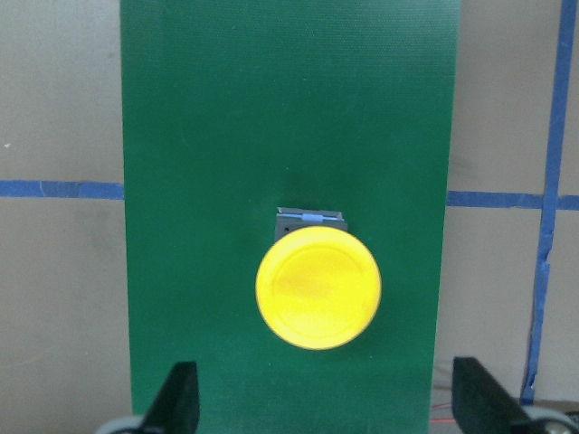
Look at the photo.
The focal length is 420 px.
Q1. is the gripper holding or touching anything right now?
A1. no, it doesn't seem to be holding or touching anything.

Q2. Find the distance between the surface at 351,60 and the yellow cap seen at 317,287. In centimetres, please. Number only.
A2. 10.3

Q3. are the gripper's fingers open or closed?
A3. the gripper is open, with its fingers spread apart.

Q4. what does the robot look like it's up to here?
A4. it seems to be lining up over a round object, maybe to pick it up or press it.

